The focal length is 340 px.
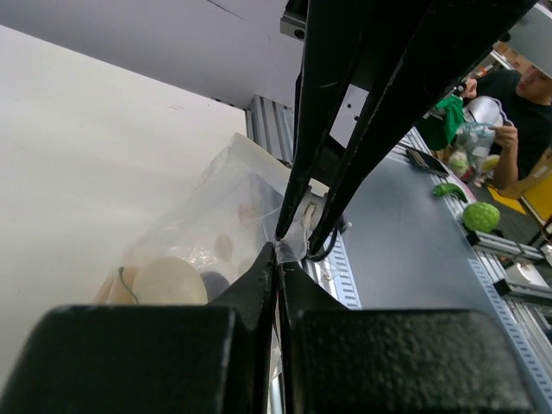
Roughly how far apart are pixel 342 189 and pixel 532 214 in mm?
4212

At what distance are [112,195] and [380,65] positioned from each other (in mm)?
390

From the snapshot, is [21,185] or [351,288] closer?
[21,185]

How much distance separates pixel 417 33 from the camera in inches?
3.33

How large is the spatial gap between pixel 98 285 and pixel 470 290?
24.60 inches

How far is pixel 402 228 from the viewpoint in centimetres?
66.2

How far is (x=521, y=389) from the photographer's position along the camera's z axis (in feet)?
0.098

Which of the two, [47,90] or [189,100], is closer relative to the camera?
[47,90]

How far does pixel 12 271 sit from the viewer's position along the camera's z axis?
0.310 meters

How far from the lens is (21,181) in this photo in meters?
0.368

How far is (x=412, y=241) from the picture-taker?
25.52 inches

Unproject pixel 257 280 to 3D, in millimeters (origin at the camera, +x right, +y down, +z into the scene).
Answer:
(-6, 21, 100)

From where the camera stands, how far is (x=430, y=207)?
77.6 centimetres

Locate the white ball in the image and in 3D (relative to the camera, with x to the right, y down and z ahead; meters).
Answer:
(169, 281), at (-0.080, 0.053, 0.245)

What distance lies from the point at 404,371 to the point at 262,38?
0.705 meters

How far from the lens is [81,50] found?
23.56 inches

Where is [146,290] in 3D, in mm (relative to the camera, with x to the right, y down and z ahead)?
(-95, 58, 240)

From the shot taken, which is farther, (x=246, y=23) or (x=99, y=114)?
(x=246, y=23)
